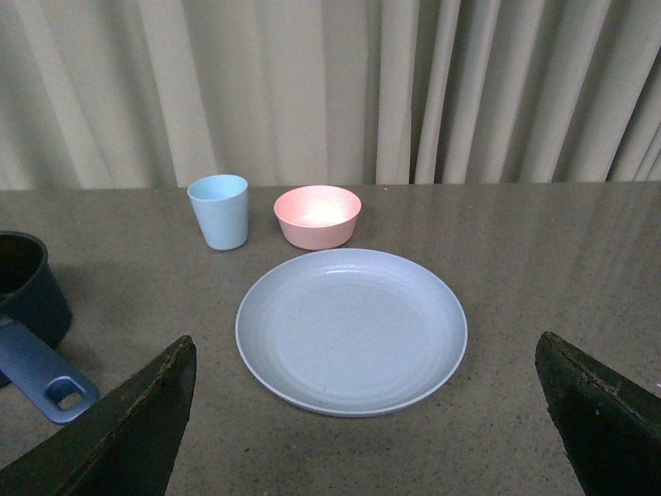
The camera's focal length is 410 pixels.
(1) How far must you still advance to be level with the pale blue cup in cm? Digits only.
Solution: 39.2
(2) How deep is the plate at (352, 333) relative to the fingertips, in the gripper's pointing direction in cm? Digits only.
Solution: 23.9
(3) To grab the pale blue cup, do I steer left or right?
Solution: left
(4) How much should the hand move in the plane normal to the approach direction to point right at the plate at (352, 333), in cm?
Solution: right 1.3, down 20.5
